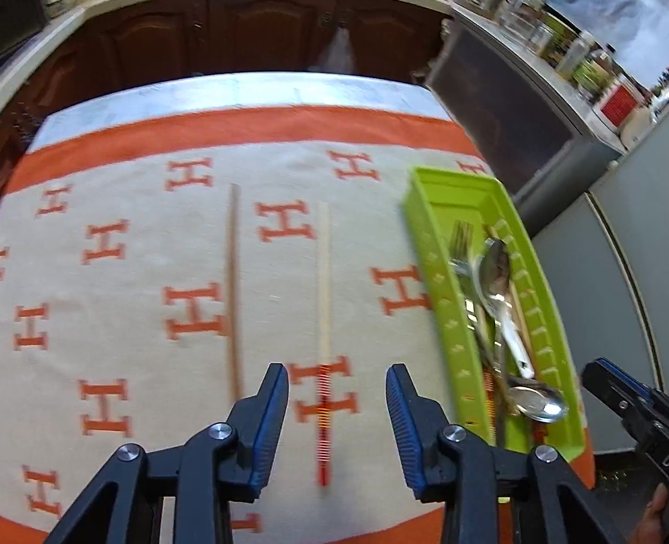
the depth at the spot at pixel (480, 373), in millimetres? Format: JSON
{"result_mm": 201}

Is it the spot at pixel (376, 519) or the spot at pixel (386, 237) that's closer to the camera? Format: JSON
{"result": "spot at pixel (376, 519)"}

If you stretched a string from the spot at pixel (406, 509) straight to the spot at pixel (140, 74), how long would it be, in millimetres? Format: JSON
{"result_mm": 1112}

